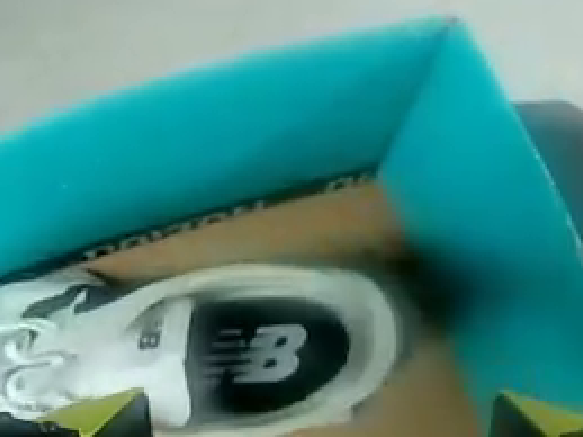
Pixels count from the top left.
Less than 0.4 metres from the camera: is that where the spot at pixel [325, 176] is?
yes
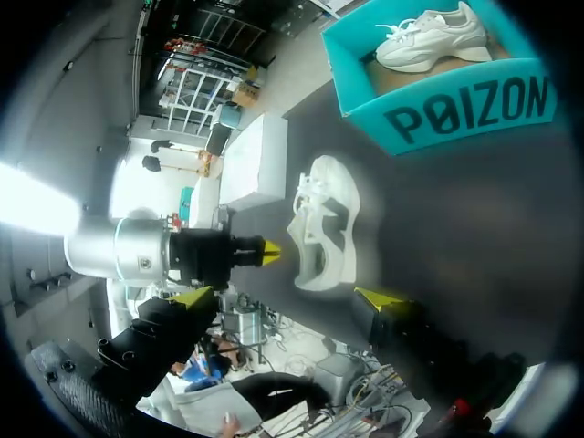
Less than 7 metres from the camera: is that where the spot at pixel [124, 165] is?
yes
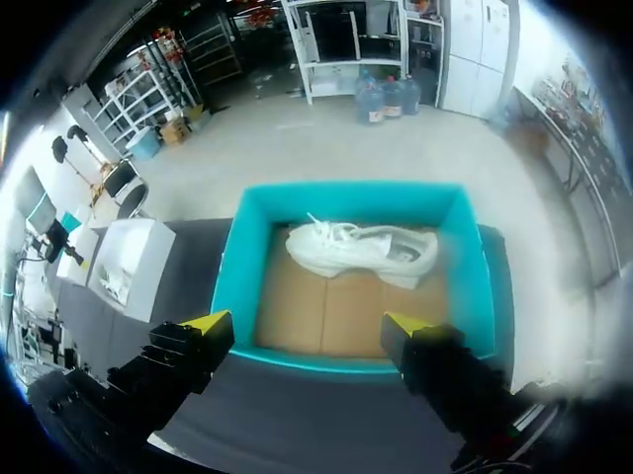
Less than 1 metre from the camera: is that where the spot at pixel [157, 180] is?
no
